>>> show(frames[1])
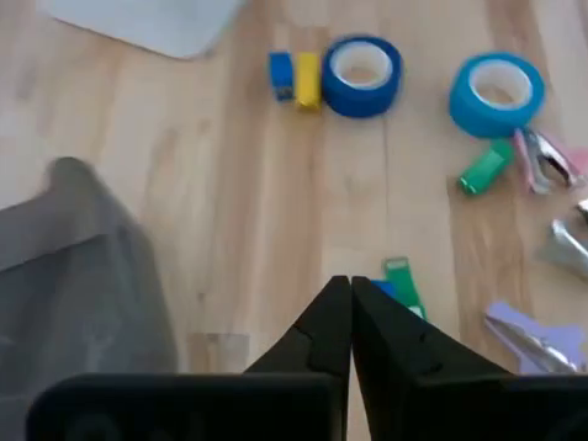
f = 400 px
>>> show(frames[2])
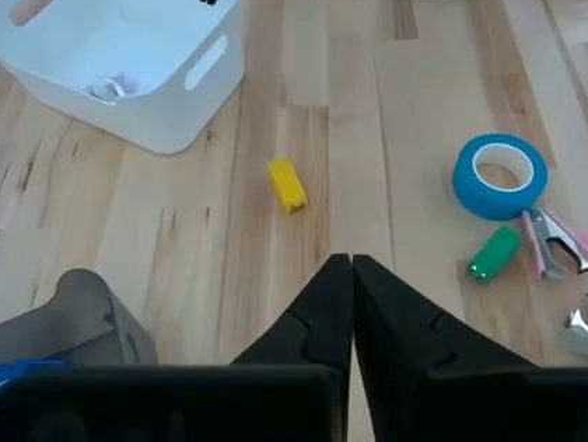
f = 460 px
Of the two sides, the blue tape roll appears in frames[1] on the right.
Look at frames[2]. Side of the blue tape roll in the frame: right.
